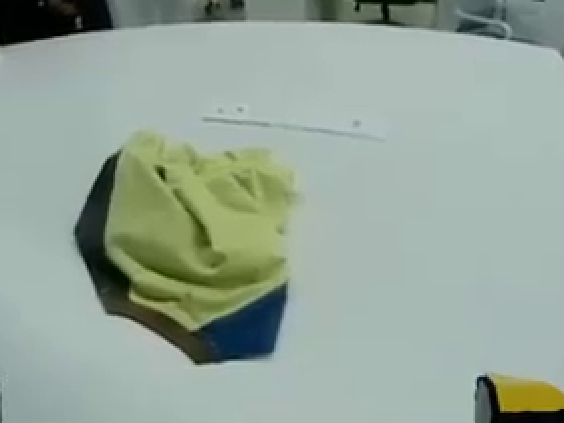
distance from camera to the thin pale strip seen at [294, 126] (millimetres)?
648 millimeters.

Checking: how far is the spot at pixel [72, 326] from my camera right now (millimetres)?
376 millimeters.

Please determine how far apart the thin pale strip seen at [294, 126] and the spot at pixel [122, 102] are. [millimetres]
380 millimeters.

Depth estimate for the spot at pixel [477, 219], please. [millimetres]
456 millimeters.

